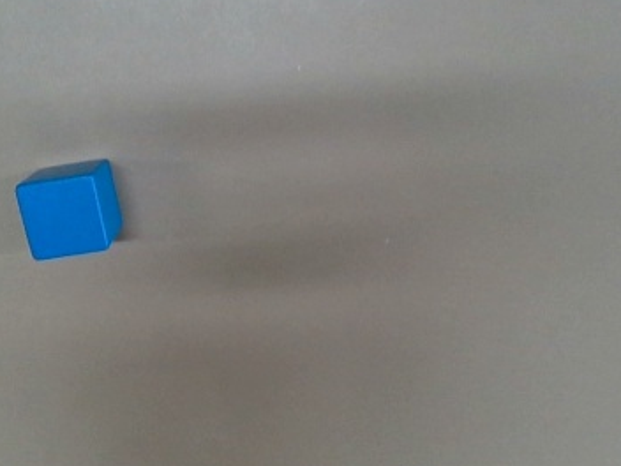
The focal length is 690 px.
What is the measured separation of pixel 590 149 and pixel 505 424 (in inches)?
8.41

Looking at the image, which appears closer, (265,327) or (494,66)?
(494,66)

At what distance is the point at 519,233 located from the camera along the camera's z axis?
1.590 ft

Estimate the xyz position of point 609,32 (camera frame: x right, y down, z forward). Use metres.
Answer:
(0.187, -0.126, 0.448)

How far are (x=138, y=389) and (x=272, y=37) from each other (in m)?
0.269

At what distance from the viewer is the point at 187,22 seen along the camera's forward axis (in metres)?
0.423

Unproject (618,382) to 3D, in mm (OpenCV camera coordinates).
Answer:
(227, 111, 527)

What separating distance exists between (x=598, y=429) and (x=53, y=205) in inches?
17.03

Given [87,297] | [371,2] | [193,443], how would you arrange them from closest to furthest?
[371,2], [87,297], [193,443]

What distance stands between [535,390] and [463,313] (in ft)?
0.288

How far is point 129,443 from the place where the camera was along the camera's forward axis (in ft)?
1.677

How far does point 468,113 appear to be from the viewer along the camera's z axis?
456mm

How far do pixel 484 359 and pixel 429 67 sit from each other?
215 mm

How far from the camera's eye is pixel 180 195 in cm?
45.6

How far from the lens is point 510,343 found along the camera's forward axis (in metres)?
0.510

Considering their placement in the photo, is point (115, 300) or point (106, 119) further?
point (115, 300)

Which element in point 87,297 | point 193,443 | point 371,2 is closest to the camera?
point 371,2

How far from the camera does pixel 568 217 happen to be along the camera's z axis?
0.484 meters

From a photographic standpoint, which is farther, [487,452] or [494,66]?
[487,452]

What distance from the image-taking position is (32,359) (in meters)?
0.484

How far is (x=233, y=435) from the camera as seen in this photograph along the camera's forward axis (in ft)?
1.693

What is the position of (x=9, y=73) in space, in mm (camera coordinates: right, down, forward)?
(-193, -103, 422)

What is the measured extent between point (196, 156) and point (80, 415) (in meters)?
0.219
